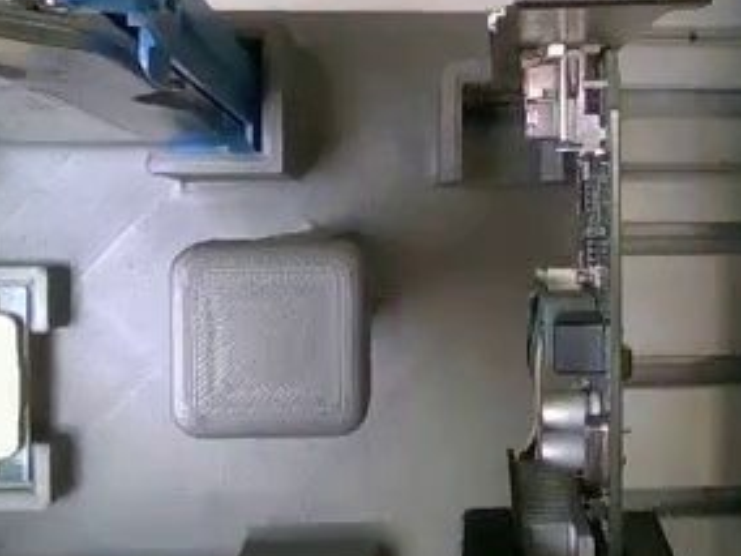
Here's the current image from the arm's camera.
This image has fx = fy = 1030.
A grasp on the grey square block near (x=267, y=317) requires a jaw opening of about 2.8 cm.
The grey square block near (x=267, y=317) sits 15.1 cm from the camera.
